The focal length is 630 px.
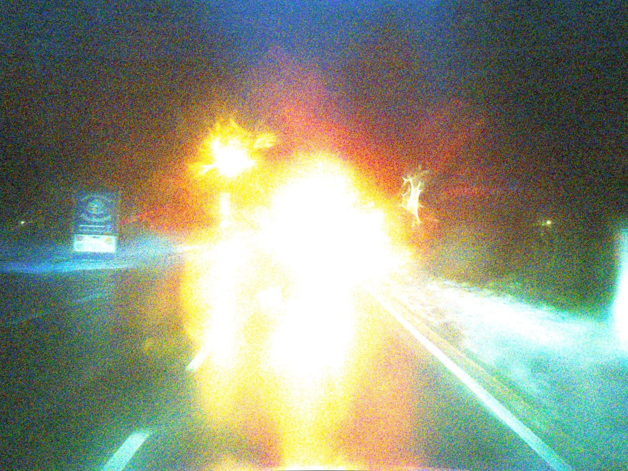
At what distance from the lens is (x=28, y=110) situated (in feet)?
167

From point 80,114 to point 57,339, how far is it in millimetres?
41324

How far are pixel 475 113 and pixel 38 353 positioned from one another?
12206 mm

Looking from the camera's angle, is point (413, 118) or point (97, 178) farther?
point (413, 118)

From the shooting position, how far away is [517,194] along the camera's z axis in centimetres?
2583

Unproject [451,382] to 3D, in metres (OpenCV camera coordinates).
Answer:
(1.42, 1.45, 6.53)

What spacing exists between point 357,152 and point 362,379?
64617 mm

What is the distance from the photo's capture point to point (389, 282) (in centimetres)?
1783

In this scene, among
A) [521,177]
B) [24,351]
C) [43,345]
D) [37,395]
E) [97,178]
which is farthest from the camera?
[97,178]

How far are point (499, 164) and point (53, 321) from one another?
1593 cm

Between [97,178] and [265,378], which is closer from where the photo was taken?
[265,378]

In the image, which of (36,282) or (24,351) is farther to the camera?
(36,282)

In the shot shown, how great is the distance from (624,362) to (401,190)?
40746 mm

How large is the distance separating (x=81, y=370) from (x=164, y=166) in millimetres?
37108

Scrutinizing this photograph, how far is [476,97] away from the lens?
20196mm

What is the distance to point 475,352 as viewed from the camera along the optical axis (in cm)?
777

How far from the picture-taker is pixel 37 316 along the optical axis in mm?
10586

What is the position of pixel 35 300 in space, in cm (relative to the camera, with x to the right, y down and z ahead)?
(-568, 126, 1302)

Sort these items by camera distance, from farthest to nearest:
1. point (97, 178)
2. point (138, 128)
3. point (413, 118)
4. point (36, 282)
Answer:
point (413, 118) > point (97, 178) > point (138, 128) > point (36, 282)

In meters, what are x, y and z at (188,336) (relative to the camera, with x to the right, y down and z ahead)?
(-1.80, 1.37, 9.12)

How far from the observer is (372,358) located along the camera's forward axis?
25.4 ft

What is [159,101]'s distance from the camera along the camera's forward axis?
44487 mm

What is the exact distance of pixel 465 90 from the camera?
637 inches
